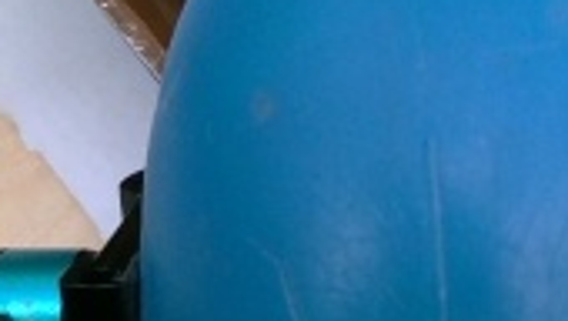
From this vantage point, how far off is the point at (185, 152) in cm? Roughly is fine.
8
How far apart are the point at (355, 135) and the point at (95, 122) in real space, point to point in cm? Roughly is fine.
31
i need the depth for the point at (55, 205)
Use cm. Roughly is fine.
39
How far would I have to move to get from the point at (175, 292) to the point at (55, 205) in a straight line in cm? Roughly is fine.
33
For my depth test, please say which of the point at (175, 292) and the point at (95, 122) is the farther object.
point at (95, 122)
